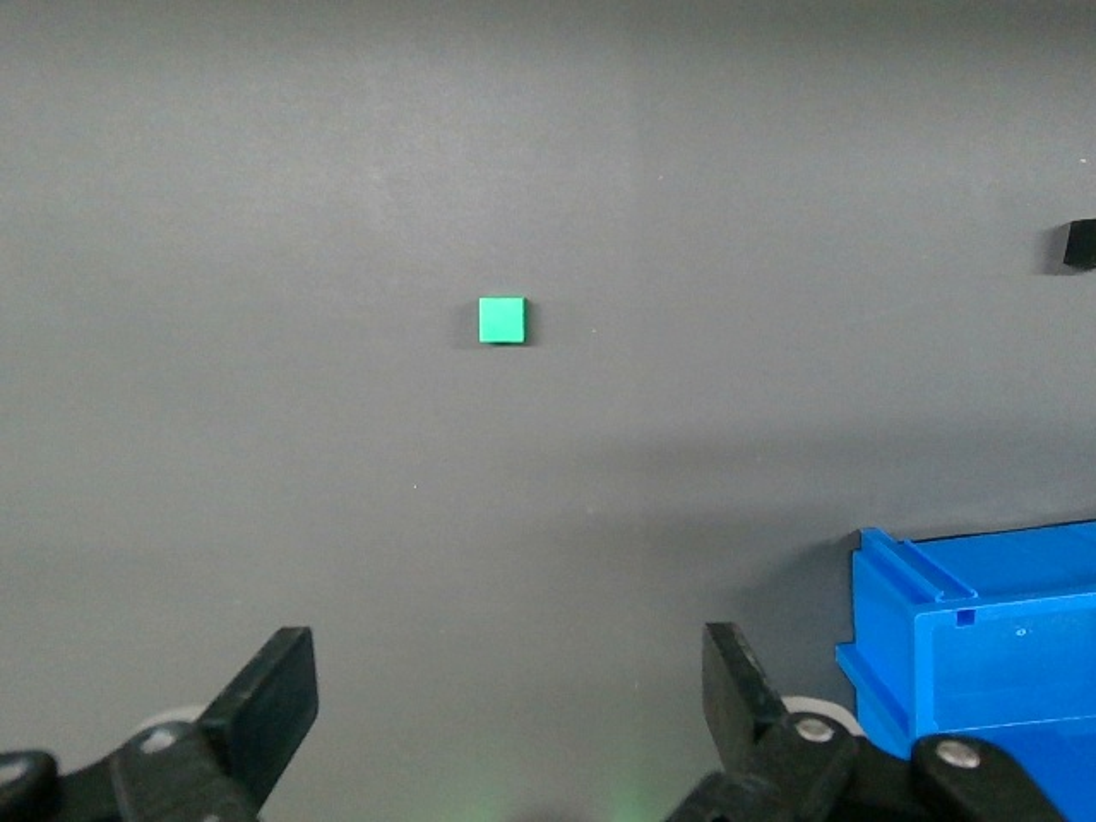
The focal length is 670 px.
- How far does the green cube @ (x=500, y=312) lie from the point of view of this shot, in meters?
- 0.53 m
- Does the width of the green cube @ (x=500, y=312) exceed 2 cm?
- yes
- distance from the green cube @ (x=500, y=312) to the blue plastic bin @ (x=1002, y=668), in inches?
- 23 in
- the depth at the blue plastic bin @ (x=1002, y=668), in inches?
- 25 in
